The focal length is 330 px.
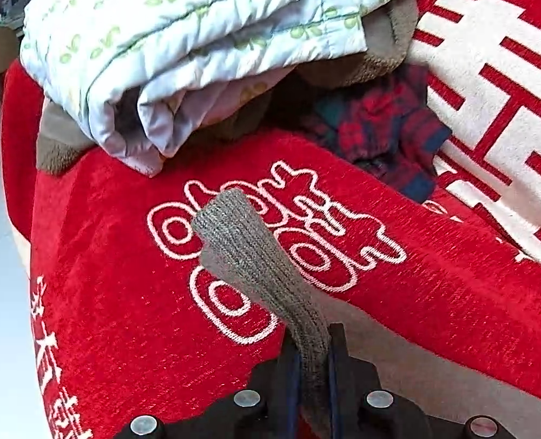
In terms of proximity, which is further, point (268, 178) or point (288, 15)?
point (268, 178)

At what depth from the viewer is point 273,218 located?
0.300 meters

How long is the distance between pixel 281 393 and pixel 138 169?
0.310 metres

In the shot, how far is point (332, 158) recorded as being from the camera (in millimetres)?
351

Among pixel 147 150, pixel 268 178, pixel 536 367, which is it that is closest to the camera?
pixel 536 367

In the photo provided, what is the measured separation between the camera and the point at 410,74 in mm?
375

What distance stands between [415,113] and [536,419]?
0.338 metres

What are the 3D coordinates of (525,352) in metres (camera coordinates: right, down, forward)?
(0.209, 0.108, 0.200)

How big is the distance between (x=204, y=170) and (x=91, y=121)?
0.472 feet

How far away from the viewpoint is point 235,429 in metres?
0.065

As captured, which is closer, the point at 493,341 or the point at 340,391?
the point at 340,391

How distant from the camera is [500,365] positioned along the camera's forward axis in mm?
195

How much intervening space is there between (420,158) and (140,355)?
33.0 cm

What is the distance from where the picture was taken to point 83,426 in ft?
0.586

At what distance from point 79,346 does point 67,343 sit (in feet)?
0.053

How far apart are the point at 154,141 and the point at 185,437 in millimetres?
237

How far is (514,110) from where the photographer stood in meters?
0.290

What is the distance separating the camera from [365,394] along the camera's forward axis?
74 mm

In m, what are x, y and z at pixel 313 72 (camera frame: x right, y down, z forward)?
(0.044, -0.167, 0.351)

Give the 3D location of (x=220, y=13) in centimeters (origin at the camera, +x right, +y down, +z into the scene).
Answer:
(-4.5, -16.7, 23.3)

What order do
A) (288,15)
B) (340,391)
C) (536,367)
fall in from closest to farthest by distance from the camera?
(340,391), (536,367), (288,15)

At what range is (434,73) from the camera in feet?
1.184

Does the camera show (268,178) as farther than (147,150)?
Yes
